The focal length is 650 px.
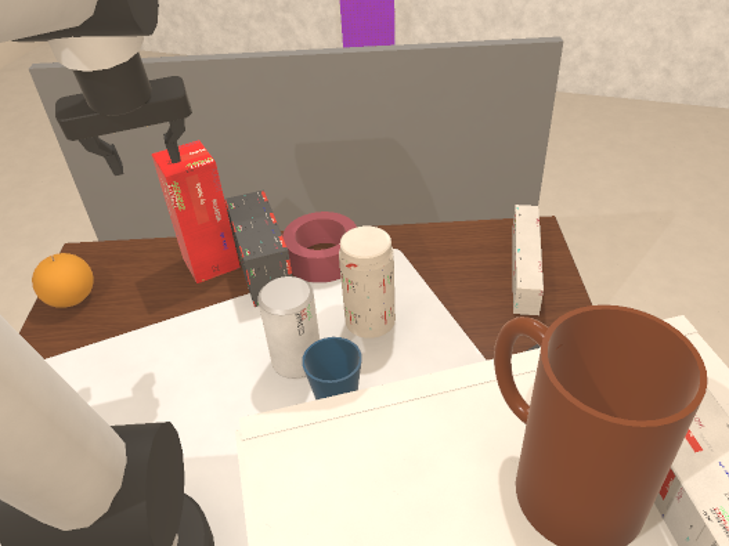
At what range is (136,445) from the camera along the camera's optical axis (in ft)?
1.76

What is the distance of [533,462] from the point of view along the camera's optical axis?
0.33 metres

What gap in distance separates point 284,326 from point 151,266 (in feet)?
1.16

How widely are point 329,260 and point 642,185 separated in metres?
2.01

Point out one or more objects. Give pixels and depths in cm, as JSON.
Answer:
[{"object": "mug", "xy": [585, 451], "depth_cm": 28.8}, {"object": "box", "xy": [527, 260], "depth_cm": 91.1}, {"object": "cup", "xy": [332, 365], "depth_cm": 80.3}]

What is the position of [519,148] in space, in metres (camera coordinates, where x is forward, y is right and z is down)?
(1.129, 0.270, -0.217)

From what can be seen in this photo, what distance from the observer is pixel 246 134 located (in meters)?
1.10

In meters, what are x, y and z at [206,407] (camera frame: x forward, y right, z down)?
(0.809, -0.194, 0.165)

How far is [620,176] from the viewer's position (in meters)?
2.61

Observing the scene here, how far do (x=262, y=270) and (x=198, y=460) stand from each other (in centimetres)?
26.8

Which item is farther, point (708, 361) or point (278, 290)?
point (278, 290)

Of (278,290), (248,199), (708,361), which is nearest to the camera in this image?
(708,361)

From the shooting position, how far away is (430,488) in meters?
0.38

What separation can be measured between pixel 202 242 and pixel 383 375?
33.1 centimetres

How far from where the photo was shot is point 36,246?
244.7cm

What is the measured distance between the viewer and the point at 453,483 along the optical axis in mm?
377

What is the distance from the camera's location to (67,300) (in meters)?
0.93
